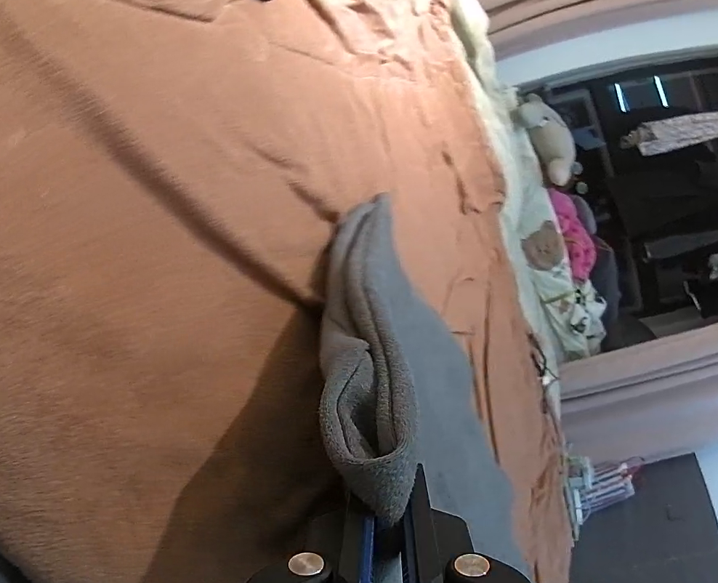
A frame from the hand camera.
- how far away is pixel <495, 363> from the camera in this shot
- 69.7 cm
- How far away from the viewer does pixel <208, 167> sit?
- 21.6 cm
- Which is farther from the spot the photo was taken from, pixel <590, 31> or pixel <448, 243>?
- pixel <590, 31>
- How far is pixel <99, 121> from where the picture was taken?
- 15.6 cm
